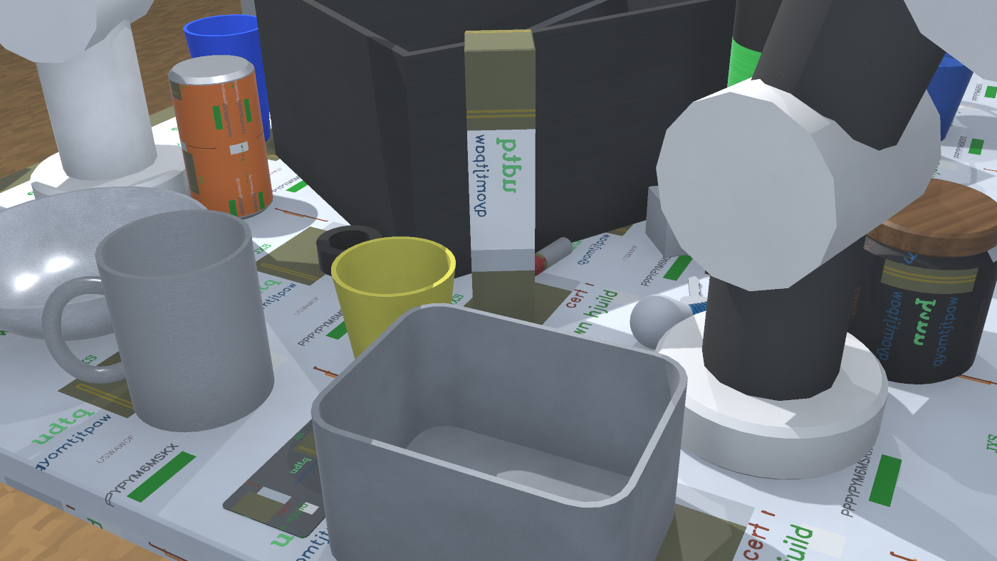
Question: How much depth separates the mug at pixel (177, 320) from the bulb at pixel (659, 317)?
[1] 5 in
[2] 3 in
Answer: [2] 3 in

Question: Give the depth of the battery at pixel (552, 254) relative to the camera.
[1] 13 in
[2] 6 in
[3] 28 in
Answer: [3] 28 in

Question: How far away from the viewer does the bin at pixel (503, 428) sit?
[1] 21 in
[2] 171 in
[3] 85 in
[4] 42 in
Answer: [1] 21 in

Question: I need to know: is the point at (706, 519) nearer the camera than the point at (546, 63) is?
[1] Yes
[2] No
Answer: [1] Yes

